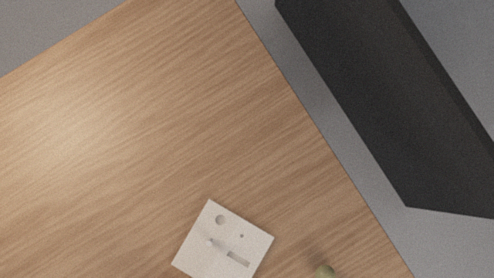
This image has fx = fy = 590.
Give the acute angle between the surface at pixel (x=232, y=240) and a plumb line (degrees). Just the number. 90
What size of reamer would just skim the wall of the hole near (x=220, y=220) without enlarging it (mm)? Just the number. 21
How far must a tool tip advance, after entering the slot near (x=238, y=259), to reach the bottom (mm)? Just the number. 7
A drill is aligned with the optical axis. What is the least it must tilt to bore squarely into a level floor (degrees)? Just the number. 4
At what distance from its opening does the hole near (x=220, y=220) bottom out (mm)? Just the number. 8
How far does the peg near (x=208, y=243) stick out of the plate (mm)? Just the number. 61
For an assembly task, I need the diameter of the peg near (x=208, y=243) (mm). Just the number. 10
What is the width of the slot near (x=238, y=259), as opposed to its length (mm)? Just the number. 12
